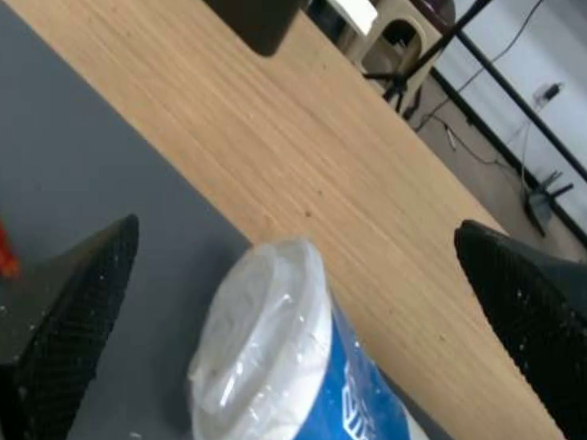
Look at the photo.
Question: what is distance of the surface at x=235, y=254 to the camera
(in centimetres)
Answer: Approx. 25.6 cm.

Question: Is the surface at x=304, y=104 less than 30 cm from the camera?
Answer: No.

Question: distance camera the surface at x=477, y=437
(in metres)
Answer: Approx. 0.313 m.

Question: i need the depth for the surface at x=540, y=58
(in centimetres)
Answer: Approx. 212.6 cm.

